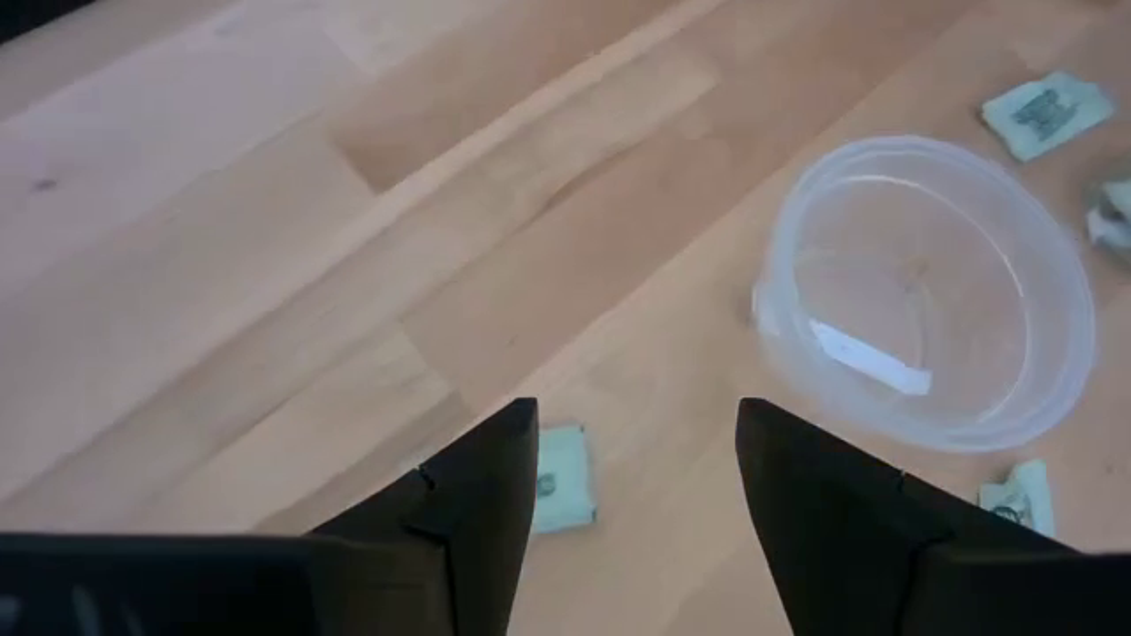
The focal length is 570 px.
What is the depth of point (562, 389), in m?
0.211
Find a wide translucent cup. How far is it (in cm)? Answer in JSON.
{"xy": [928, 290], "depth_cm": 24.1}
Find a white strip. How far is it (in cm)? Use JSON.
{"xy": [868, 354], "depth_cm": 22.6}
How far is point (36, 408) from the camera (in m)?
0.187
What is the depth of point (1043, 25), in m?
0.297
